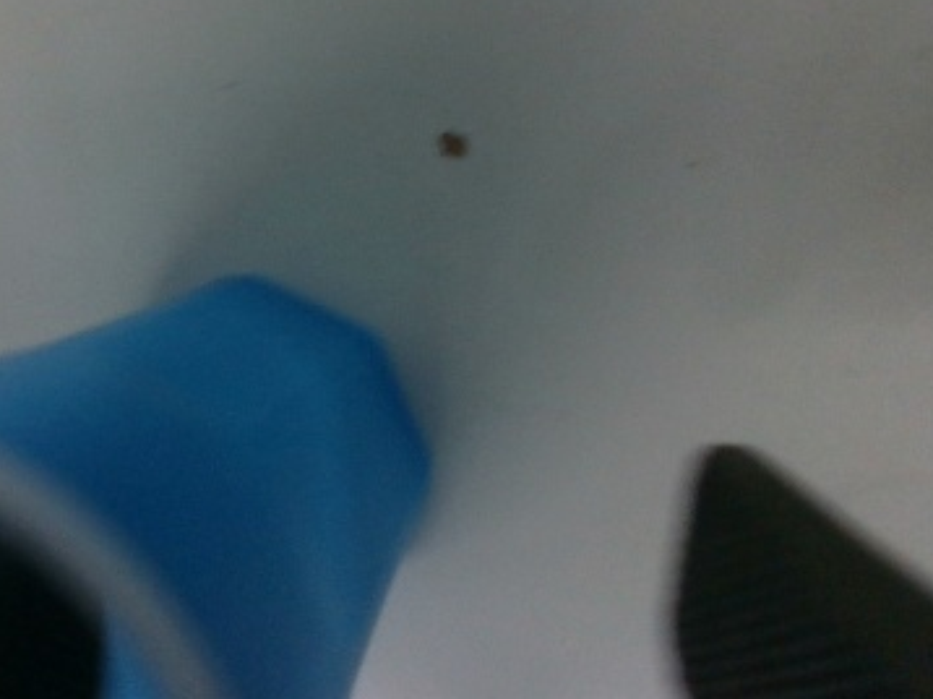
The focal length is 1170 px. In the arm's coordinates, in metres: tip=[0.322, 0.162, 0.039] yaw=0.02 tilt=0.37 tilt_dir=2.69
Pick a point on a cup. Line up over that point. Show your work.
Cup: at (92, 491)
Where the gripper would land: (466, 427)
Gap right in the image ≈ -0.026 m
Gap up in the image ≈ 0.009 m (measured parallel to the ground, though from here the point appears below the landing spot)
Image right, in the arm's axes = (cos(yaw), sin(yaw)) = (cos(0.02), sin(0.02)) = (1.000, 0.020)
Image up, in the arm's axes = (-sin(yaw), cos(yaw)) = (-0.020, 1.000)
Move = gap right * image right + gap up * image up = -0.026 * (1.000, 0.020) + 0.009 * (-0.020, 1.000) = (-0.026, 0.008) m
Goal = tip + move = (0.322, 0.162) + (-0.026, 0.008) = (0.296, 0.170) m
Distance to move = sqrt((-0.026)^2 + 0.008^2) = 0.027 m
Lined up already (within 0.02 m)? 0.027 >= 0.02, so no
